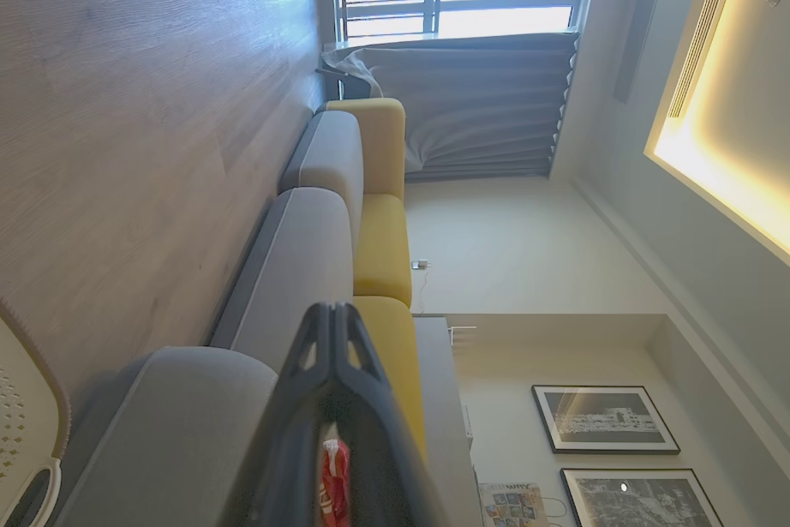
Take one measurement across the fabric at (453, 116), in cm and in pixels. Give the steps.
Real span ≈ 123.7 cm
Edges: (450, 40), (456, 177)
Span in pixels = sqrt((456 - 450)^2 + (177 - 40)^2) = 137 px
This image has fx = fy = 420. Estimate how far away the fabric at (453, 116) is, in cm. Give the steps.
Depth = focal length * real span / span in pixels = 420 * 123.7 / 137 = 379.2 cm
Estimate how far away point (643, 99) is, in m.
3.327
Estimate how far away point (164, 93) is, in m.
0.954
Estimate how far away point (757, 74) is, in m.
2.495
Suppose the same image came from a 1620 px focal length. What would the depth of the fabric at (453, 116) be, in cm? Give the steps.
Depth = focal length * real span / span in pixels = 1620 * 123.7 / 137 = 1462.7 cm
